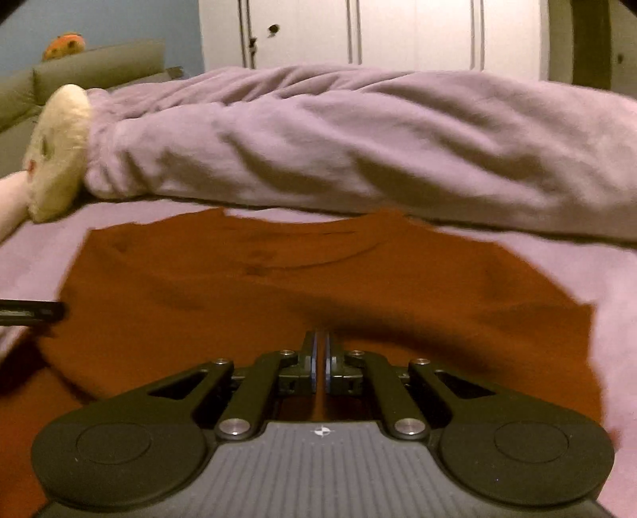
depth of point (284,280)
In millimetres, please. Tell me briefly.
215 mm, roughly.

Point (227,144) farther than point (400,214) by? In millimetres, please. Tell me briefly.
About 66 mm further away.

Give me the direct distance from point (282,254) to point (219,59). In millimetres, please. Tell me briefly.
Approximately 2406 mm.

I'd like to know the distance between point (284,280) and point (400,214). In millimetres, please. Tell me briefly.
The distance is about 129 mm.

quick check: point (282,254) or point (219,59) closer to cam? Tell me briefly.
It's point (282,254).

I want to know how far point (144,48) is from the camera. In millimetres, please. Tell me briefly.
The depth is 1120 mm.

Tell me how far into the scene point (516,49) sits, measured from the camera. In millimetres, please. Tell me briefly.
The depth is 1179 mm.

